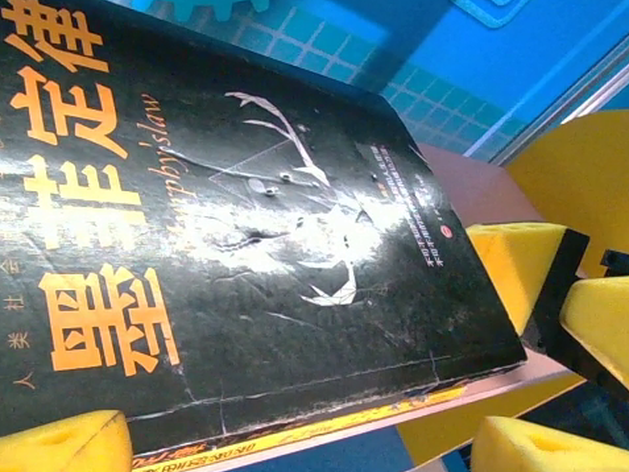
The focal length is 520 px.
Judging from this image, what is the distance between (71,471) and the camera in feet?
0.227

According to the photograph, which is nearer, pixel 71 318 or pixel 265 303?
pixel 71 318

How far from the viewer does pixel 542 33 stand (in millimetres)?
637

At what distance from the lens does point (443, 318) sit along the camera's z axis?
184 millimetres

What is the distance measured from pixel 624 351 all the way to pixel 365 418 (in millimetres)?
79

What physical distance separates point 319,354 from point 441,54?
21.40 inches

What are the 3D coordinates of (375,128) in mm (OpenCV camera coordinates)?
(27, -48, 234)

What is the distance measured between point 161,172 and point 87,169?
0.067ft

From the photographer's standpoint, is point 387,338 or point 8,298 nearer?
point 8,298

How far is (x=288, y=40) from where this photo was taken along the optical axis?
0.508 m

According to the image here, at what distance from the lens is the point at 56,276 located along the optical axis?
103mm

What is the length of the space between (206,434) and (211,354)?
18 millimetres

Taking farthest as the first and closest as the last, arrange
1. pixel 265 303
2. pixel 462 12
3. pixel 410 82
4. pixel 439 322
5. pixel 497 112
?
pixel 497 112, pixel 410 82, pixel 462 12, pixel 439 322, pixel 265 303

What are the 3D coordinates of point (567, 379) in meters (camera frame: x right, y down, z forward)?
(0.222, 0.126, 0.453)

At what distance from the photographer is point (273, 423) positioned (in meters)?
0.118

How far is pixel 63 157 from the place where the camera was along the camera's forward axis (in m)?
0.121

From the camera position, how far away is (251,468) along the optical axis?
0.439 m

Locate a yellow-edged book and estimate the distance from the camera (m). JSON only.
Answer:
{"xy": [306, 433], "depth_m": 0.135}
